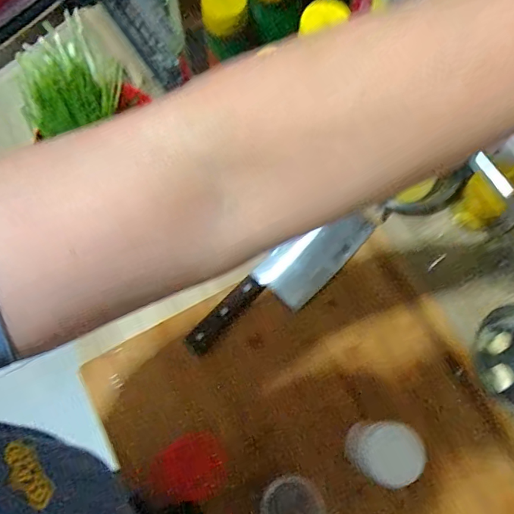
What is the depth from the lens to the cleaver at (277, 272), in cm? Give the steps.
Edge pixels: (204, 354), (343, 218)
Actual size parallel to the image plane ≈ 25.4 cm
Apparent size = √((343 - 204)² + (354 - 218)²) = 194 px
Focal length ≈ 450 px
Distance from the camera = focal length × actual size / apparent size = 450 × 25.4 / 194 = 58.9 cm
